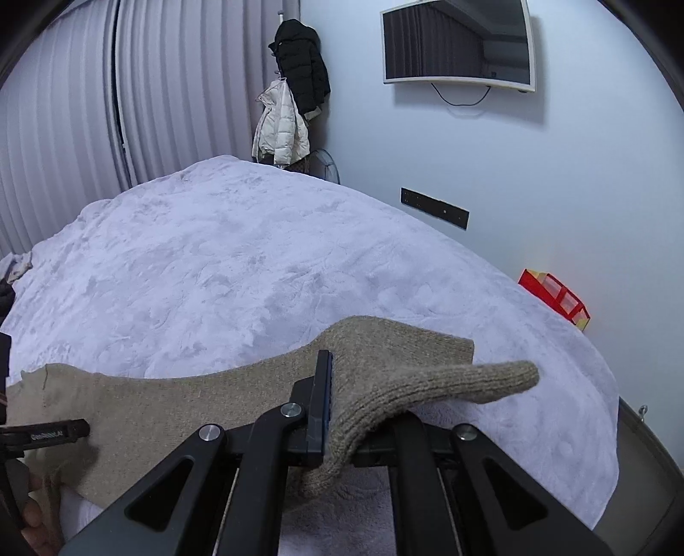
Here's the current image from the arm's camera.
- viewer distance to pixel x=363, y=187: 150.3 centimetres.
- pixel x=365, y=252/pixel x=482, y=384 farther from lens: Pixel x=365, y=252.
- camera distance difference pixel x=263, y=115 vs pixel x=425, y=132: 51.8 centimetres.
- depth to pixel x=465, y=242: 105.8 centimetres.
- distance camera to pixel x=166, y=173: 132.5 centimetres.
